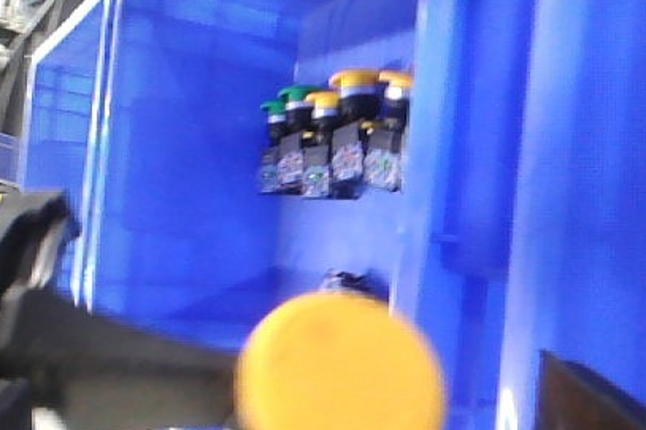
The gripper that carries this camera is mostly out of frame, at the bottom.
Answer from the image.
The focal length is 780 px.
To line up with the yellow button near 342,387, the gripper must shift right.
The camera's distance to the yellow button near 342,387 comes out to 14 cm.
